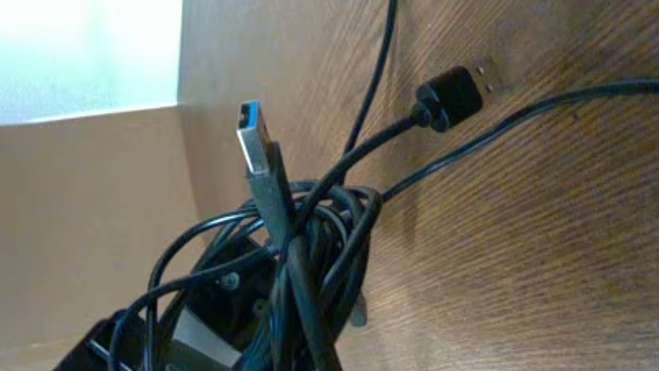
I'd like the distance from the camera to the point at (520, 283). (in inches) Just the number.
7.1

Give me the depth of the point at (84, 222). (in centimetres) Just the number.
91.7

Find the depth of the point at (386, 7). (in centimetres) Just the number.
23.8

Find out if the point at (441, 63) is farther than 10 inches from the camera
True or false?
False.

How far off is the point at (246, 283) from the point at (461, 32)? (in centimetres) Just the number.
13.7

